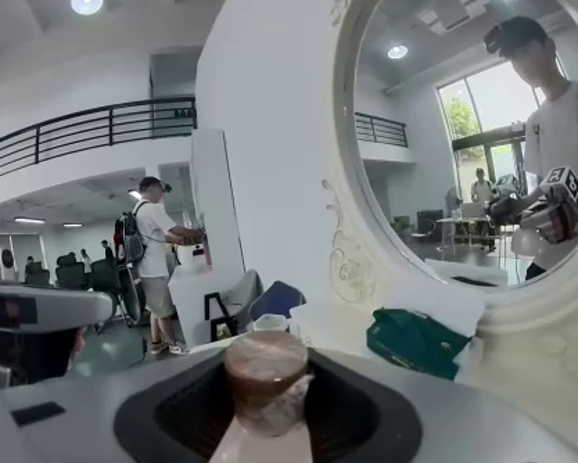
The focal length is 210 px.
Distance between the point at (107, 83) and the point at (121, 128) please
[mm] 1120 millimeters.
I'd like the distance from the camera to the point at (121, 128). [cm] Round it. 282 centimeters.
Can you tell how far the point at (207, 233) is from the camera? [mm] 1516 millimeters.
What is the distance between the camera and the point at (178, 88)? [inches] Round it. 137 inches.
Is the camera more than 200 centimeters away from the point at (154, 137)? Yes.
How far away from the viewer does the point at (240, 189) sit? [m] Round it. 1.33 meters.
